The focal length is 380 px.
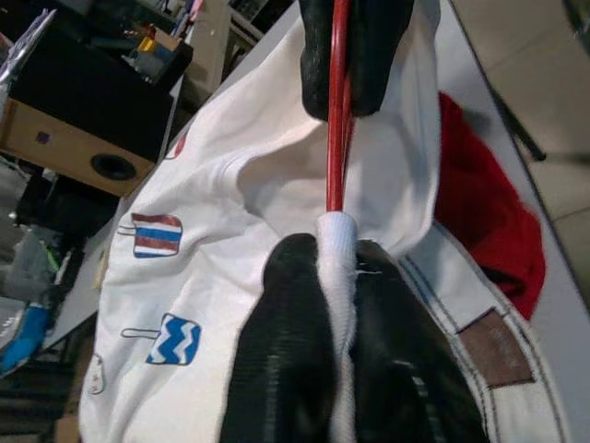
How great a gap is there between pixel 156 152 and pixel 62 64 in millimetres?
295

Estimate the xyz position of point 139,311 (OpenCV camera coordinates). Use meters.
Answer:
(-0.115, 0.065, 0.270)

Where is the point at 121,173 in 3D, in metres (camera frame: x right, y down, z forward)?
(-0.491, -0.134, 1.035)

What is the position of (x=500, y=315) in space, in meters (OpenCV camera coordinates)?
(0.114, 0.052, 0.208)

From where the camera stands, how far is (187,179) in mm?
224

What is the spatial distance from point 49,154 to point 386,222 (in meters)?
1.066

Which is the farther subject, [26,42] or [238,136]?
[26,42]

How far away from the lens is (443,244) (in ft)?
0.755

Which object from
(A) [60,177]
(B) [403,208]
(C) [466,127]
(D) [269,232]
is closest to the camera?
(B) [403,208]

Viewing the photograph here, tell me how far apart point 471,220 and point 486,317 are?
7.1 centimetres

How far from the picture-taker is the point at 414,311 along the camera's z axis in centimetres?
6.3

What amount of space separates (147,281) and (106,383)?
0.083 metres

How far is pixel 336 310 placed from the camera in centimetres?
6.5

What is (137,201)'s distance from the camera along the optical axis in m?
0.274

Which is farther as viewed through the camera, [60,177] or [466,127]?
[60,177]

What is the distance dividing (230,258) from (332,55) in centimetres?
16.2

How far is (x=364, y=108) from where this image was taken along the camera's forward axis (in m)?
0.107

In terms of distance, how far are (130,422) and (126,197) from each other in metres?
0.974

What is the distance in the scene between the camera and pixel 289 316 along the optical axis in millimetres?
60

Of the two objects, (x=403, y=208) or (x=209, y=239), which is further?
(x=209, y=239)

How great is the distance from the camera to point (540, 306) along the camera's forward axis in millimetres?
239

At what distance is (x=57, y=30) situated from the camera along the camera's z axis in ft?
3.003

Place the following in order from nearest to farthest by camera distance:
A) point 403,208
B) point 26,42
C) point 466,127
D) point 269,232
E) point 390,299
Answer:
point 390,299 < point 403,208 < point 269,232 < point 466,127 < point 26,42
